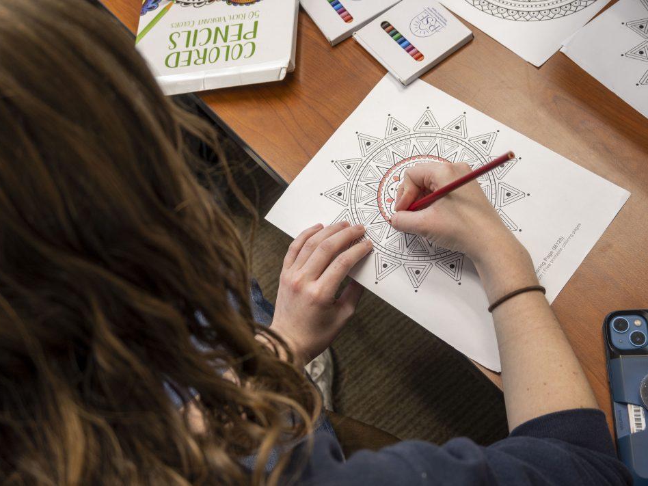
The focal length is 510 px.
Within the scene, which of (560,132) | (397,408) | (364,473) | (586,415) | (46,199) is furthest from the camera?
(397,408)

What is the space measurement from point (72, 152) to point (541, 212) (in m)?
0.52

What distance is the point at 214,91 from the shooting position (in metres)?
0.74

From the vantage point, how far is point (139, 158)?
0.37 metres

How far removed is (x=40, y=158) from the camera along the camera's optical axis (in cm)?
32

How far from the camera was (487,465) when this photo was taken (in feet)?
1.43

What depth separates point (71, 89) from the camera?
1.08ft

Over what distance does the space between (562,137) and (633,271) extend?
0.19 metres

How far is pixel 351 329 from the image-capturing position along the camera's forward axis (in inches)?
46.7

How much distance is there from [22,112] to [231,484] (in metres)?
0.31

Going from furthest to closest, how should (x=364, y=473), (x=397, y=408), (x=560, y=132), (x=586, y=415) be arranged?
(x=397, y=408) > (x=560, y=132) > (x=586, y=415) > (x=364, y=473)

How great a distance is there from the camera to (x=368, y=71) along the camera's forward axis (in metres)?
0.72

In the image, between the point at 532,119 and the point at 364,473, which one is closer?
the point at 364,473

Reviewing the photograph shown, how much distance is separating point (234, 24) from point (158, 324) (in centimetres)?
53

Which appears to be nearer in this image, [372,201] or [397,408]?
[372,201]

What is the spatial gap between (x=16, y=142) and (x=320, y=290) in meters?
0.38

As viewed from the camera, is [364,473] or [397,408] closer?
[364,473]

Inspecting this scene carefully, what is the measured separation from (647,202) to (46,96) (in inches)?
24.9

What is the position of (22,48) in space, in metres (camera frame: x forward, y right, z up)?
(0.32, -0.18, 0.12)

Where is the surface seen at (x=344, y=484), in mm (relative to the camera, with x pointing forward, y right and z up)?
(408, 17, -193)

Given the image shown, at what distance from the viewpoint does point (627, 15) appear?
0.67 meters

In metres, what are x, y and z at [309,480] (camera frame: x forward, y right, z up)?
(0.42, -0.01, -0.19)

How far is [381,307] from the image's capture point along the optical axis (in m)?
1.20
